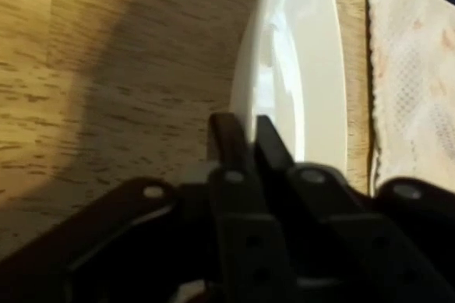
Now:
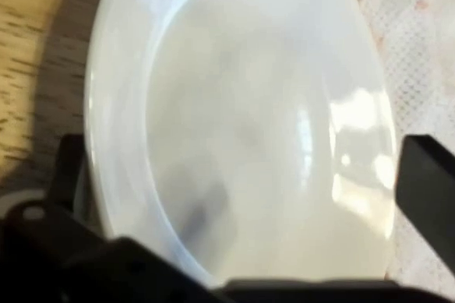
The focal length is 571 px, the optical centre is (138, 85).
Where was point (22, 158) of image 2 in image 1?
hidden
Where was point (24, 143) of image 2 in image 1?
hidden
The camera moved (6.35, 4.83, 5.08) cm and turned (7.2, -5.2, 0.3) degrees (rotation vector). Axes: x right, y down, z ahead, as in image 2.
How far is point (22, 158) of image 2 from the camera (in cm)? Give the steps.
Match in image 1: hidden, so can't triangulate
Estimated depth ≈ 15.1 cm
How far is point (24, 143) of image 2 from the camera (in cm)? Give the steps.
Match in image 1: hidden, so can't triangulate
Estimated depth ≈ 15.2 cm
